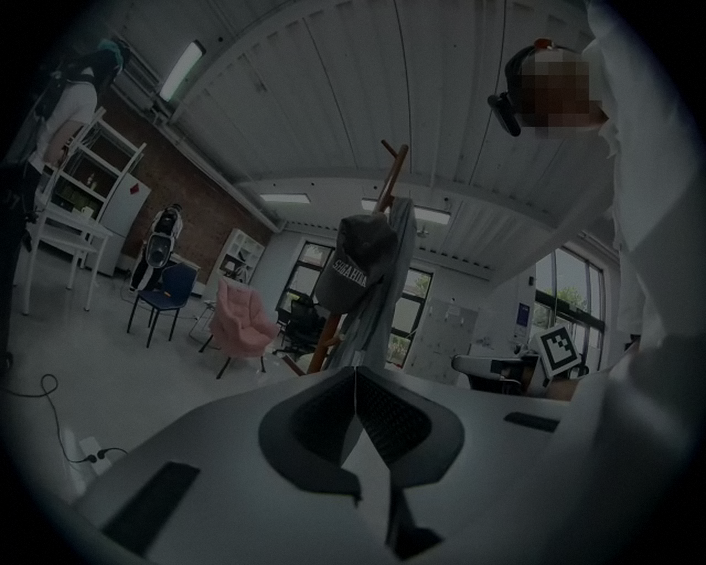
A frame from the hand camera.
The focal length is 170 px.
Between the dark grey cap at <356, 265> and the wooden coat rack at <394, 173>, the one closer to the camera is the dark grey cap.
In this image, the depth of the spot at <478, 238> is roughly 8 feet.
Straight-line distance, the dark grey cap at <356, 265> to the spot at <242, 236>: 14 feet.
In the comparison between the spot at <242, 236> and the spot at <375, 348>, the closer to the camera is the spot at <375, 348>.
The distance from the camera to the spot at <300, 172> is 8 feet.
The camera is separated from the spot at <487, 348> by 9 feet.
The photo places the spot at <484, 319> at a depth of 10 feet.
